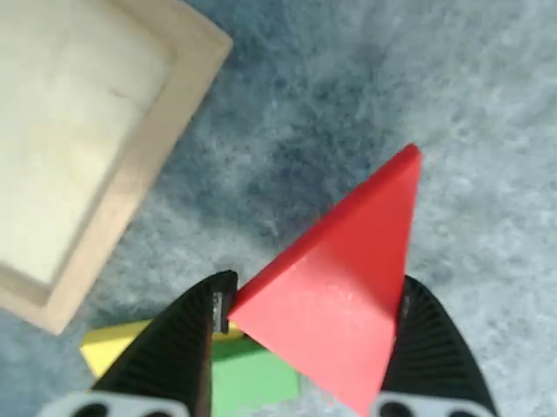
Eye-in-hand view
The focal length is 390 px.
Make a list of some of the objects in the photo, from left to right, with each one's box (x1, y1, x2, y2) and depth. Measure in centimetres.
wooden tray: [0, 0, 232, 334]; 11.0 cm
yellow block: [80, 320, 244, 377]; 14.3 cm
green block: [211, 337, 299, 417]; 13.8 cm

